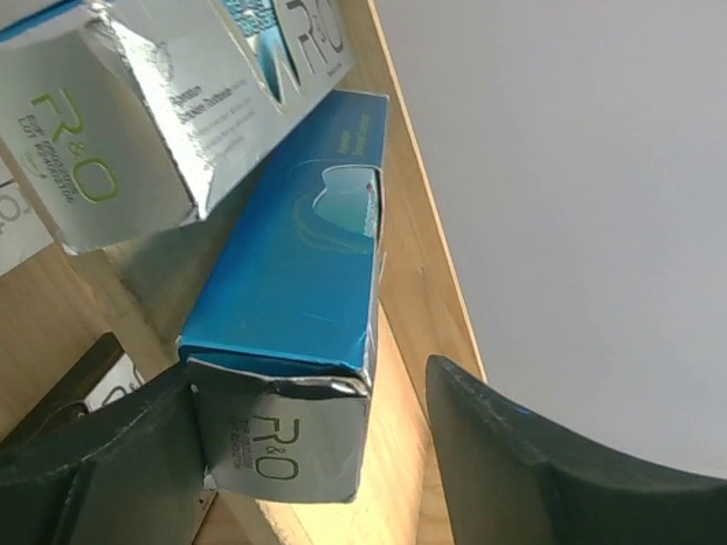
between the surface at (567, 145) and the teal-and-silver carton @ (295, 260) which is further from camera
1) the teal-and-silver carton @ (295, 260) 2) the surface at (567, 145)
2) the surface at (567, 145)
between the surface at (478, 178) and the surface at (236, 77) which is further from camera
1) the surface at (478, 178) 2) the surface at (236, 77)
1) the surface at (478, 178)
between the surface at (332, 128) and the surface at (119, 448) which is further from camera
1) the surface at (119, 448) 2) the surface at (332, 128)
2) the surface at (332, 128)
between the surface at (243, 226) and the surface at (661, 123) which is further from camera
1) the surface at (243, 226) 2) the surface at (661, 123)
2) the surface at (661, 123)
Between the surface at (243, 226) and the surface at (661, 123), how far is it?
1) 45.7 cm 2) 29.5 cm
1) 45.7 cm
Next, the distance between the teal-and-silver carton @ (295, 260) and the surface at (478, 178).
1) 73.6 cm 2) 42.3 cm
2) 42.3 cm
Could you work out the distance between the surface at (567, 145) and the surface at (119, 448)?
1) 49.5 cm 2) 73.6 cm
1) 49.5 cm
